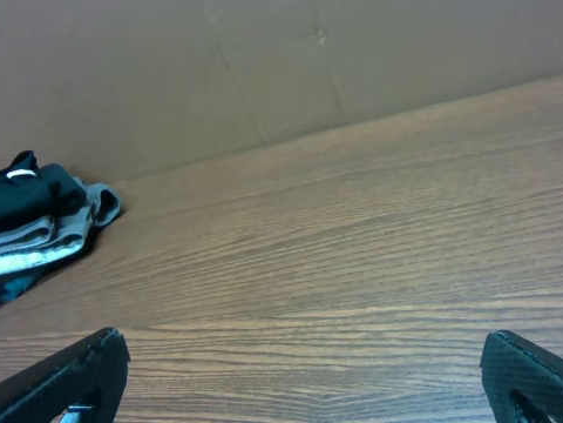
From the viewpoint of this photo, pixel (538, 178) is 36 centimetres away.
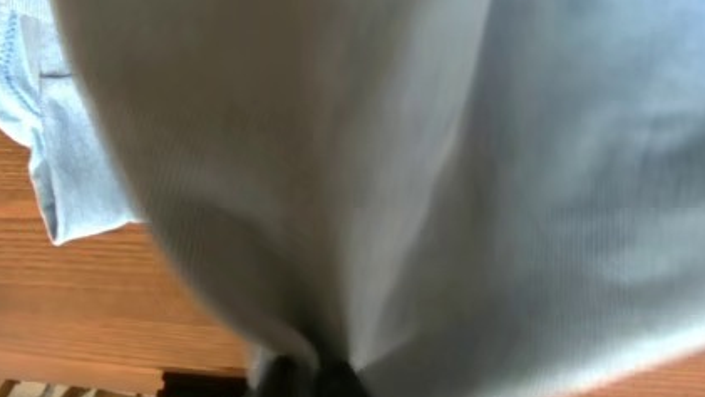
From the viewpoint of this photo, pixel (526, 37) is 15 centimetres away.
